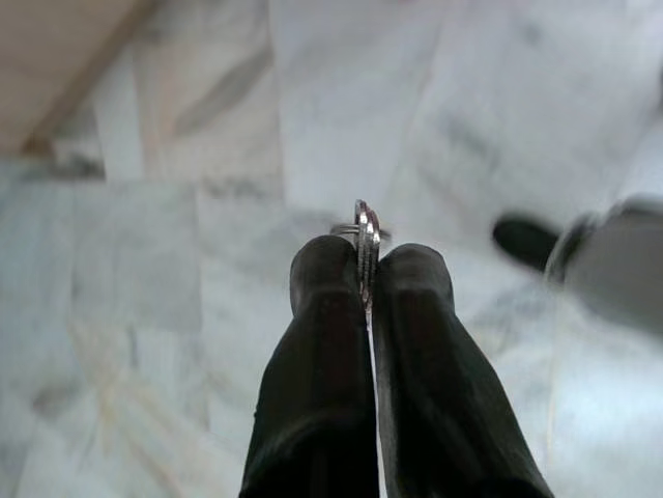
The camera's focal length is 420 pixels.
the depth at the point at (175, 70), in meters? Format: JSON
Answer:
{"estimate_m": 0.836}
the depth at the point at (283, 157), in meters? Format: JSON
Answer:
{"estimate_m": 0.769}
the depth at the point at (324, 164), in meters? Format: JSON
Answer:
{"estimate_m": 0.736}
